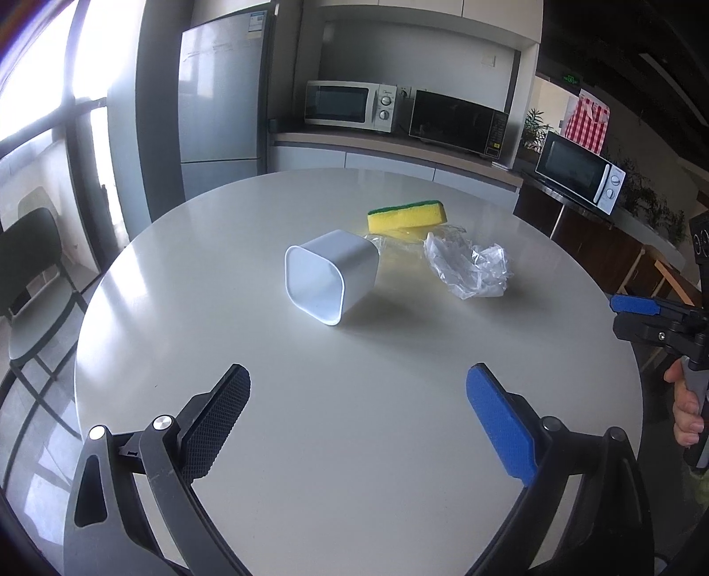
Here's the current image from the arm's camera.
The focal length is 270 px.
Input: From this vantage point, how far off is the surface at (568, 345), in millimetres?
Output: 235 mm
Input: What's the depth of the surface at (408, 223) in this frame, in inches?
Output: 12.2 in
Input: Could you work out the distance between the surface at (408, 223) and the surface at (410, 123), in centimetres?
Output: 105.0 cm
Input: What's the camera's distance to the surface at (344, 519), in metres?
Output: 0.113 m
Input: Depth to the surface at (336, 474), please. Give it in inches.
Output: 5.4 in
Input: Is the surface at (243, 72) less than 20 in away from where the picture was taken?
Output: no
